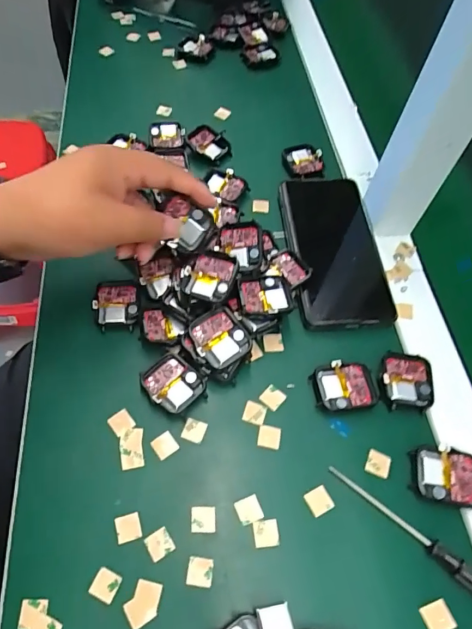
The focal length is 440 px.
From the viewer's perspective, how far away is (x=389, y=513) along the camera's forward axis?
11.68 inches

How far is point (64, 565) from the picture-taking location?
0.871 ft

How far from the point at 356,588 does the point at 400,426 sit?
0.11 metres

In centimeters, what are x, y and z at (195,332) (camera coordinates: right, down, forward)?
(-3.1, 1.4, 32.9)

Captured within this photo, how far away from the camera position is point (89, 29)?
566mm

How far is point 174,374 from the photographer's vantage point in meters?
0.33

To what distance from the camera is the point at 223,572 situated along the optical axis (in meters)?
0.27

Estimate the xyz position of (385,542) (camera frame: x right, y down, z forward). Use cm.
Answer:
(9.6, 14.7, 28.7)

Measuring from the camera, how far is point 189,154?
46.9 centimetres

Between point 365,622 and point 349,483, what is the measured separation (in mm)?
80

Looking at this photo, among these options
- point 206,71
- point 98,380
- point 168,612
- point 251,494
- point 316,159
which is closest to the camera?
point 168,612

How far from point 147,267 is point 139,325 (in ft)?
0.18

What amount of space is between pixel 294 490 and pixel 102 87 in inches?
24.29

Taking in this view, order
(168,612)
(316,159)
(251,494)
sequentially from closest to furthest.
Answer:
(168,612) → (251,494) → (316,159)

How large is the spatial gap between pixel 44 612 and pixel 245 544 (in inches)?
5.02

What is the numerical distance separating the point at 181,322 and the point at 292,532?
0.562 feet

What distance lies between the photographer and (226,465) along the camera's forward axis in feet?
1.00

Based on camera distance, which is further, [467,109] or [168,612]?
[467,109]

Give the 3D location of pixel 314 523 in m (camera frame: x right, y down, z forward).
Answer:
(0.051, 0.139, 0.292)

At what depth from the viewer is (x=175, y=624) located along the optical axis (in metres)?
0.26

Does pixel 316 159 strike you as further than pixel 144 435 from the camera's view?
Yes

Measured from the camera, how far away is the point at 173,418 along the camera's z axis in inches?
12.61

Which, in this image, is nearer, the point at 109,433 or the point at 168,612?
the point at 168,612
